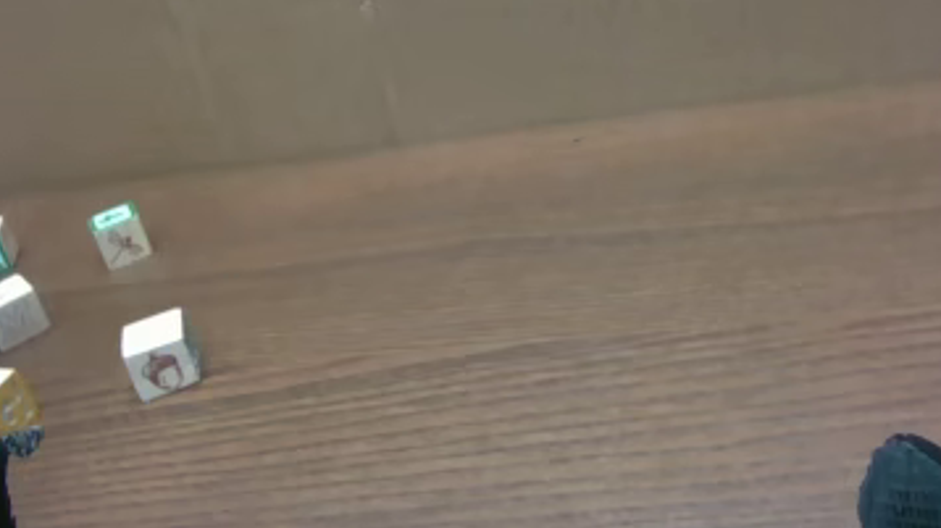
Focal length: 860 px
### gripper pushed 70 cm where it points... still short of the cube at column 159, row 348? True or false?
false

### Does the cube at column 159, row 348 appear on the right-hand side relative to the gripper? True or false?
false

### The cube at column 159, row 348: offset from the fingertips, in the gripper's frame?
14.8 cm to the left, 18.3 cm down, 26.9 cm forward

